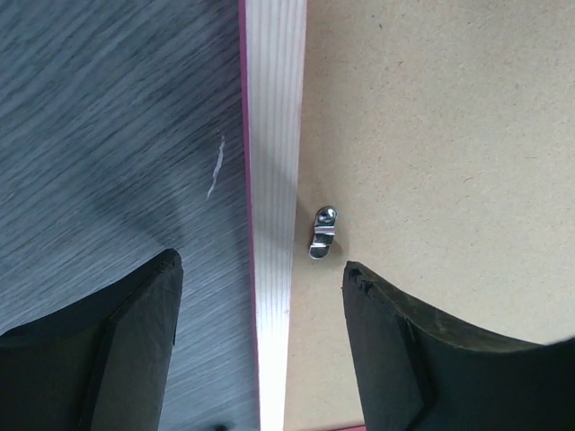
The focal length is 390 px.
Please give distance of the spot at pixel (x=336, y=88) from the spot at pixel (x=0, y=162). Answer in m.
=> 0.106
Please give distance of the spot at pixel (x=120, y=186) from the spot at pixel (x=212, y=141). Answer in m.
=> 0.036
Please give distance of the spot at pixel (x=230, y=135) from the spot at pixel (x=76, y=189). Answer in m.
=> 0.055
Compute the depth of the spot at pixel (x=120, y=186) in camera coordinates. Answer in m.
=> 0.130
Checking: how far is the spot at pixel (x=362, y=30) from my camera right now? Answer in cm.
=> 10.5
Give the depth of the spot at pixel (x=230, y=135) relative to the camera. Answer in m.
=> 0.125
